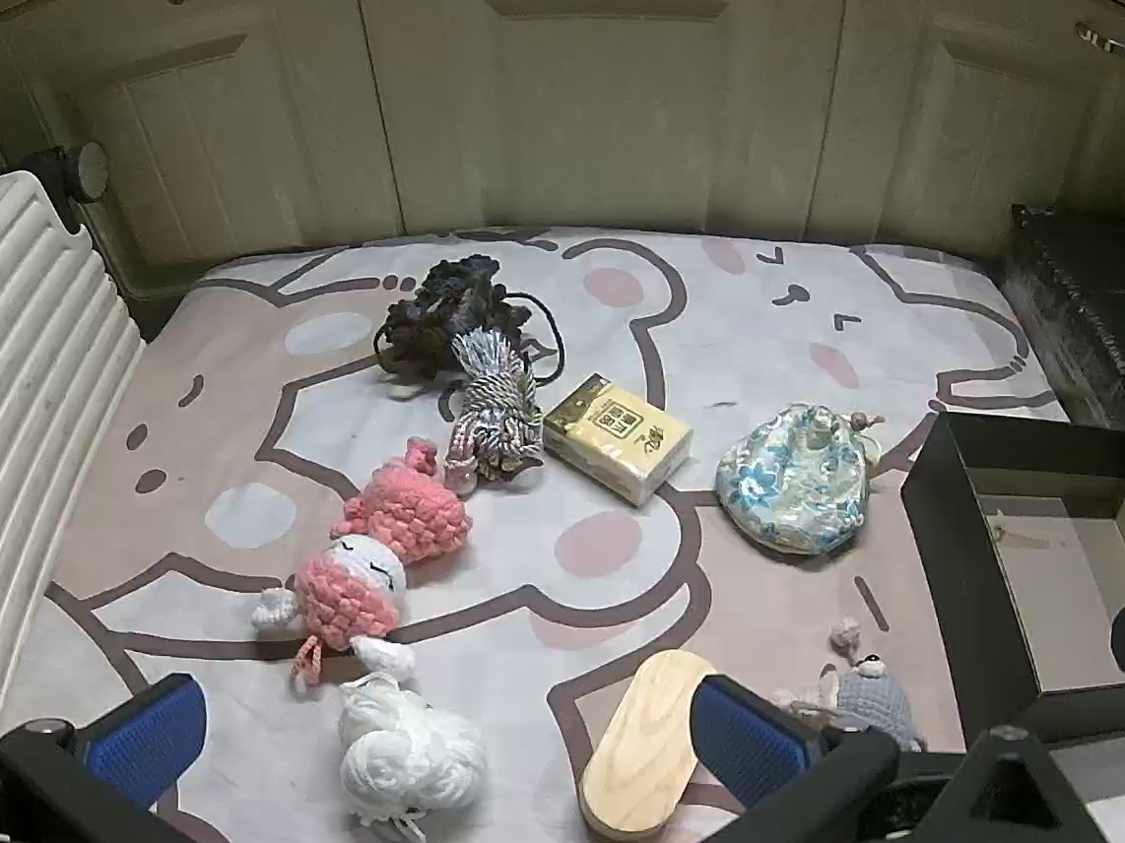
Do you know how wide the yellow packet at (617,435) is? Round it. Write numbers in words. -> three inches
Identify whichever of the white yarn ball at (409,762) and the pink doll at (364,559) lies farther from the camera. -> the pink doll
